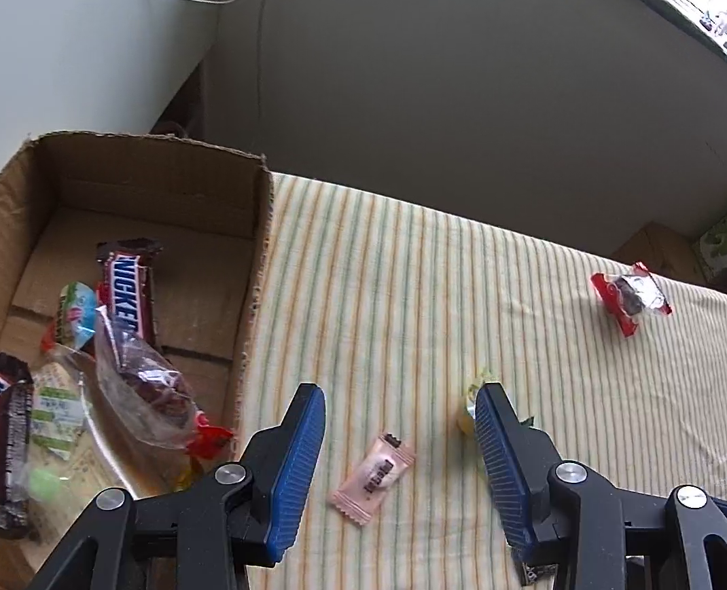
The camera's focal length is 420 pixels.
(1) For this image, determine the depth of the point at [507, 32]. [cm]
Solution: 48.6 cm
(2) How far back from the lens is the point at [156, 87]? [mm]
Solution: 418 mm
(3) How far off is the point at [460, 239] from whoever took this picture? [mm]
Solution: 292 mm
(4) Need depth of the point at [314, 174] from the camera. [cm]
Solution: 77.1 cm
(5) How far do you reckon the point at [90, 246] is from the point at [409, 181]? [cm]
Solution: 63.0 cm
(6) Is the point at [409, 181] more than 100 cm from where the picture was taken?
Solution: no
